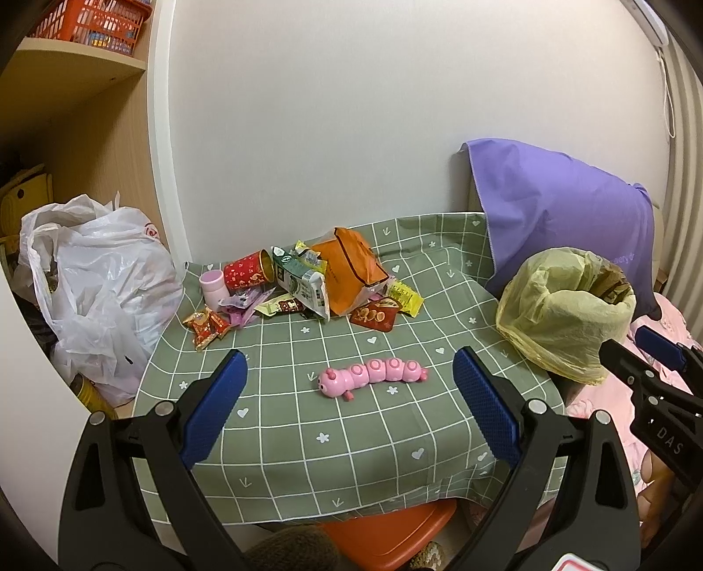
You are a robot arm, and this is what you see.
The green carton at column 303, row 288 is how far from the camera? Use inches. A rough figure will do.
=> About 17 in
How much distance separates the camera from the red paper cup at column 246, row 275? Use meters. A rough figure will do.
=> About 0.45 m
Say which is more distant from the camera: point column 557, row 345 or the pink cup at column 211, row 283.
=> The pink cup at column 211, row 283
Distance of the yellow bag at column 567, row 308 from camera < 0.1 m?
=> No
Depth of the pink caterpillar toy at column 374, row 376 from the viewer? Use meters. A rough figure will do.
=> About 0.32 m
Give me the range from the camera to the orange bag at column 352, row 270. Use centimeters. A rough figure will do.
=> About 43 cm
